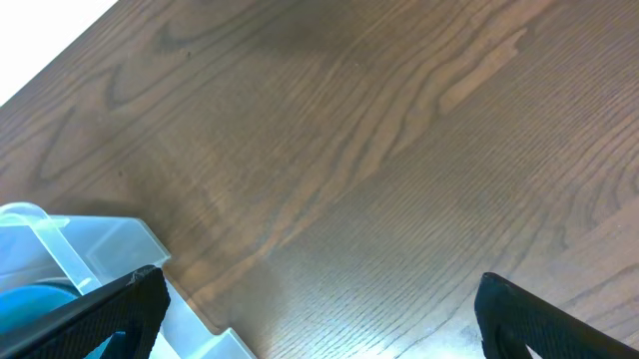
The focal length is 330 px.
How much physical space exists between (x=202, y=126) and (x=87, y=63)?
16.9 centimetres

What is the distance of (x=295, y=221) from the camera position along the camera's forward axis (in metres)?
0.350

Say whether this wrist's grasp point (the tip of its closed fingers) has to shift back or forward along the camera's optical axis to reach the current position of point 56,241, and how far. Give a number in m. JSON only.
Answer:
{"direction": "forward", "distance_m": 0.149}

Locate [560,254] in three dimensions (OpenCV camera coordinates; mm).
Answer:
(241, 76, 317)

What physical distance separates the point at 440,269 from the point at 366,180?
0.386ft

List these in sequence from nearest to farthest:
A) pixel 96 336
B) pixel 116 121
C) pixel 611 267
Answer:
pixel 96 336
pixel 611 267
pixel 116 121

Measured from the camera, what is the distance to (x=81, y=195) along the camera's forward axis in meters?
0.382

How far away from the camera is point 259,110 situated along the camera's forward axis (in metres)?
0.359

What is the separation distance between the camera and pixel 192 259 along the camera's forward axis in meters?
0.363

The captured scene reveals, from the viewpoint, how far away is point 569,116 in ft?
1.051

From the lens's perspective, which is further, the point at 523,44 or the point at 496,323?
the point at 523,44

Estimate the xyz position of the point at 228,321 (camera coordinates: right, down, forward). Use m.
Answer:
(-0.097, 0.158, 0.355)

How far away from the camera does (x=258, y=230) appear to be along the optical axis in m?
0.355

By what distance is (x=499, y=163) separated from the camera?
32.7cm

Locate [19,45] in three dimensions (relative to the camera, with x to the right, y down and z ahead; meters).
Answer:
(-0.359, -0.161, 0.388)

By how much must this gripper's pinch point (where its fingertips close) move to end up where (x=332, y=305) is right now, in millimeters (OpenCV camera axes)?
(17, 100, 247)

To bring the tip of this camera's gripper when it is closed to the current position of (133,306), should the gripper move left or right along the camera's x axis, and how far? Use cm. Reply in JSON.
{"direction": "left", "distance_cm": 4.8}

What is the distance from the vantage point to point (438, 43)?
33.8 centimetres

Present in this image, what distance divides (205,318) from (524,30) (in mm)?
458

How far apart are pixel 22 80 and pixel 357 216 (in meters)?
0.440

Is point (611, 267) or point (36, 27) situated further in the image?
point (36, 27)

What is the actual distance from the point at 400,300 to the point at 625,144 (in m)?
0.268

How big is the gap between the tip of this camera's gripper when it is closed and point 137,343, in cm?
4.9

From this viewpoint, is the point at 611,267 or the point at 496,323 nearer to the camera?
the point at 496,323

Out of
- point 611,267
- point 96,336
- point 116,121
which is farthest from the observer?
point 116,121

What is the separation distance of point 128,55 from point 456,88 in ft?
1.233

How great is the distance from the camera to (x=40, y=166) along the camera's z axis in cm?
39.0
